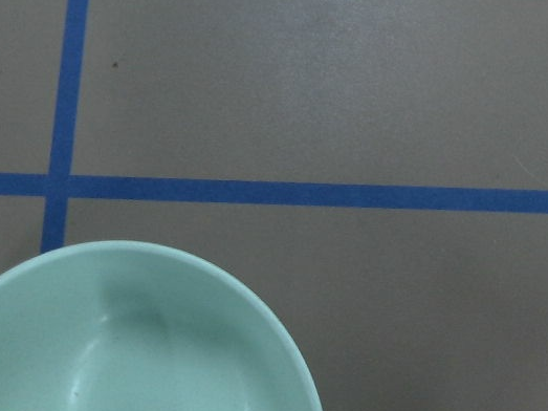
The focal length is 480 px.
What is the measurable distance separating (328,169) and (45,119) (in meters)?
0.128

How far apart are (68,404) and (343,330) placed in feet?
0.371

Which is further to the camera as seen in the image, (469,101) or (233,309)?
(469,101)

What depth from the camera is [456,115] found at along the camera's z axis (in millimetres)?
212

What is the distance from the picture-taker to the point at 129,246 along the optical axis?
16.6 centimetres

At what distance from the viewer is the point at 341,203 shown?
0.687ft

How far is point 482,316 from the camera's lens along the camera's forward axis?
203 mm

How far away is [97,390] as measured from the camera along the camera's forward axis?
0.196 m

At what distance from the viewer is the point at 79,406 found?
0.195m

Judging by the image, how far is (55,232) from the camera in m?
0.211

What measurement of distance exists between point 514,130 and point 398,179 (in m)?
0.056

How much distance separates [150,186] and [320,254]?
0.261ft

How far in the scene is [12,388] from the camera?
18.0 centimetres

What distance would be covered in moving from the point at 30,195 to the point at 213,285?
10.0cm

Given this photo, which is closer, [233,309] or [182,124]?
[233,309]

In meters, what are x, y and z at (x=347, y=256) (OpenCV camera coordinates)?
(0.031, 0.022, 0.207)

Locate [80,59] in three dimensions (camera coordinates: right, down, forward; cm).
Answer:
(-8.8, -6.7, 21.9)

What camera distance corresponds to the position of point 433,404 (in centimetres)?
20.0

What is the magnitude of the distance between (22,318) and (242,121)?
0.115 m

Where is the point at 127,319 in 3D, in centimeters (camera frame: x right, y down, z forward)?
(-5.9, 4.5, 19.6)

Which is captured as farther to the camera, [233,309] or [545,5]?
[545,5]
